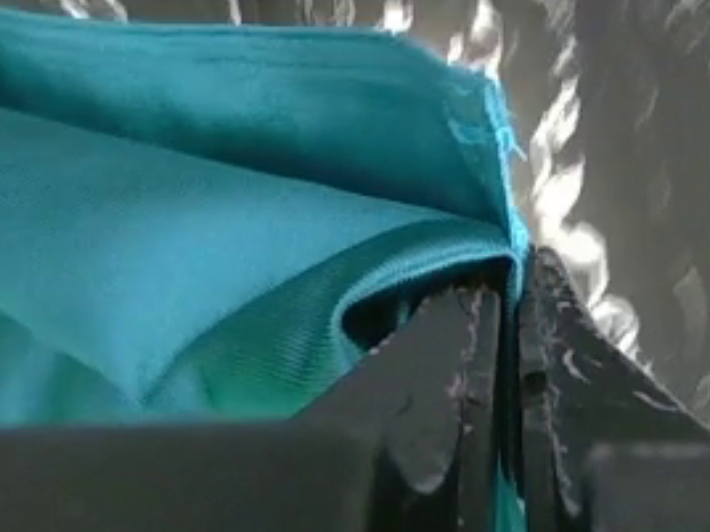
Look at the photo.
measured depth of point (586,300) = 46.4 centimetres.
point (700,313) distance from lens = 49.4 centimetres.
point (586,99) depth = 45.1 centimetres.
